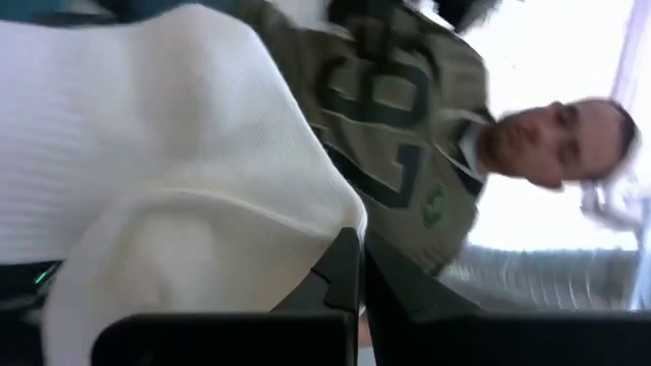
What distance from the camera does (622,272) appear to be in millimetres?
1478

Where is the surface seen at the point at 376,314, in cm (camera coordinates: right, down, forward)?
(1.2, 3.1, 8.0)

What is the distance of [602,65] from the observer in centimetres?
148.5

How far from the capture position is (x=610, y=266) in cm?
148.4

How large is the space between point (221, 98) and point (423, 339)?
0.142m

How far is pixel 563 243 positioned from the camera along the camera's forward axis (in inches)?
59.82

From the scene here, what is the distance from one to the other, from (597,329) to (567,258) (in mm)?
1855

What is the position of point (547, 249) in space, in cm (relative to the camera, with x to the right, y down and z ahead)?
(102.1, 29.5, 151.9)

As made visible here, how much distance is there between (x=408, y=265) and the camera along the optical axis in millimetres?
78

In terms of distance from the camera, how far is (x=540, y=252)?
1524mm

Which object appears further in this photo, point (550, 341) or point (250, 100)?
point (250, 100)

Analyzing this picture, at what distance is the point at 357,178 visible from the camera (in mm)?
492

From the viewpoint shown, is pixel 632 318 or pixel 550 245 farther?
pixel 550 245

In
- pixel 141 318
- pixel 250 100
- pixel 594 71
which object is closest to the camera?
pixel 141 318

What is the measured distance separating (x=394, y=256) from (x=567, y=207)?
179.7 cm

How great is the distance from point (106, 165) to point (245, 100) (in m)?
0.076

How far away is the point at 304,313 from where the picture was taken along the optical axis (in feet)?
0.117
